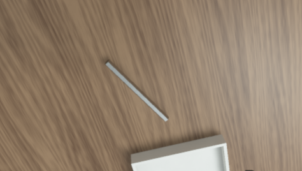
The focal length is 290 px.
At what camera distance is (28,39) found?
0.209m

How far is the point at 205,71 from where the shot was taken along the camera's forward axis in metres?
0.232

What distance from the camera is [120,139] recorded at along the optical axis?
0.255 m

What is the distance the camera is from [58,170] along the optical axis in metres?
0.265

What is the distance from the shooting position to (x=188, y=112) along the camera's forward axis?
24.8 cm

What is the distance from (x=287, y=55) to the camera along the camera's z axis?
23.1 centimetres

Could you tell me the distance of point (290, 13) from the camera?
0.217 m

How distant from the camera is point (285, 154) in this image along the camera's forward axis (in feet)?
0.910

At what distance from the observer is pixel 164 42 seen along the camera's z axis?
0.717ft
